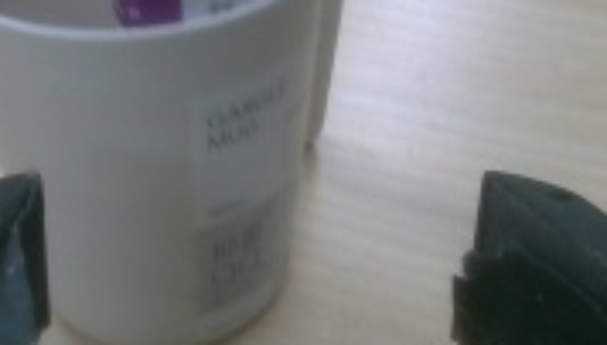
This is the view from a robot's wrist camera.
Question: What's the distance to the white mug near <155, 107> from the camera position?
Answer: I'd say 12.6 cm.

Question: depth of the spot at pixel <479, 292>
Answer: Roughly 9.7 cm.

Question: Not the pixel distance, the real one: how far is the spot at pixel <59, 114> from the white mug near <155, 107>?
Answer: I'd say 1.8 cm.

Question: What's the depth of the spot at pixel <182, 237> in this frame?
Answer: I'd estimate 15.2 cm.

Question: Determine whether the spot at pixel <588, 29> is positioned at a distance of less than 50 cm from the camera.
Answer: Yes.

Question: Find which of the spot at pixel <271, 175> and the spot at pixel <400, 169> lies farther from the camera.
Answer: The spot at pixel <400, 169> is further.

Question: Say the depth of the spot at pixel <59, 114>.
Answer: About 12.8 cm from the camera.

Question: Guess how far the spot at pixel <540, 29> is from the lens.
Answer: That's 31.1 cm.

